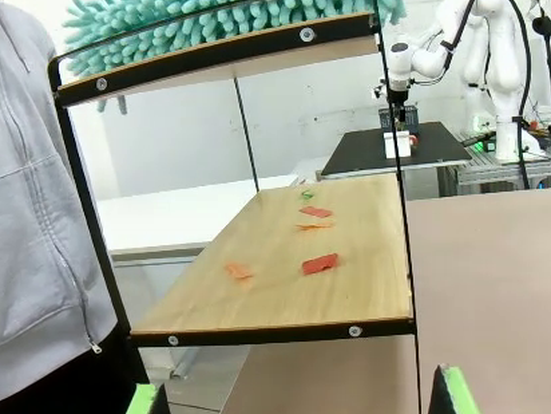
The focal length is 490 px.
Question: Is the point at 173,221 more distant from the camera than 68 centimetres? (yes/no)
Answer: Yes

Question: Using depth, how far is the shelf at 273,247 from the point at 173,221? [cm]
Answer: 86.4

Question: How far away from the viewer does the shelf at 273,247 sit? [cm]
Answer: 45.2

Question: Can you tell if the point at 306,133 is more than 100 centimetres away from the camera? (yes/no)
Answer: Yes

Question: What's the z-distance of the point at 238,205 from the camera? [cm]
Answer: 129.4

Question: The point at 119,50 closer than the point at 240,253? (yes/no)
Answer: Yes

